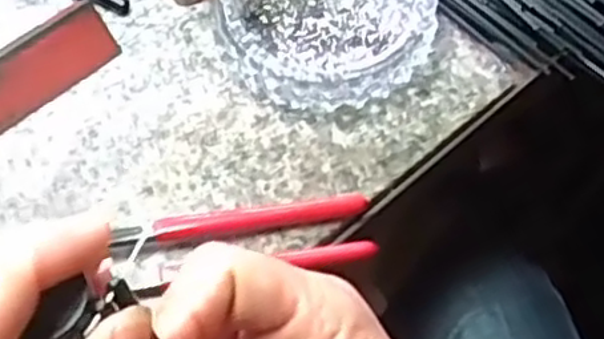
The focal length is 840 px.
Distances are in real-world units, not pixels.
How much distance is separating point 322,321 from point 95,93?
292mm

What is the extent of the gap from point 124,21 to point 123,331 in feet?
1.202

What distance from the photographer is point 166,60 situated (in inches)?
19.16

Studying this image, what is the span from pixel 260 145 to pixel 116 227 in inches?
3.52

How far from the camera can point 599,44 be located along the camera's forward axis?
489 millimetres

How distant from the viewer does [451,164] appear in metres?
1.117

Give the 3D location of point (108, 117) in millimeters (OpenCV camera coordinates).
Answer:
(-109, -29, 467)

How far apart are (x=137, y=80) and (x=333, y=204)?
0.451 ft

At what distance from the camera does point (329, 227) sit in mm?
436

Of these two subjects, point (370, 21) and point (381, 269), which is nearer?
point (370, 21)

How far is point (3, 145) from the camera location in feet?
1.500

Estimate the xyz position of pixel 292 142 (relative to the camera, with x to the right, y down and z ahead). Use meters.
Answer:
(-0.006, -0.015, 0.460)

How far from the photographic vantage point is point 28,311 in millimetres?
152

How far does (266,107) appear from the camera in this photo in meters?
0.470

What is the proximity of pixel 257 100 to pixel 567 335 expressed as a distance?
27.6 cm

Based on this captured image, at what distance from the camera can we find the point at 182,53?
0.490 meters

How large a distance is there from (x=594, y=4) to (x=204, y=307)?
37.3 centimetres

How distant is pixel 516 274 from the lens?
1.911ft

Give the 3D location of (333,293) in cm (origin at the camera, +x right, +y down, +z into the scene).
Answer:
(0.8, 3.3, 22.8)

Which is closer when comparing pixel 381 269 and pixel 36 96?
pixel 36 96

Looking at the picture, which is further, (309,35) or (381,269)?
(381,269)
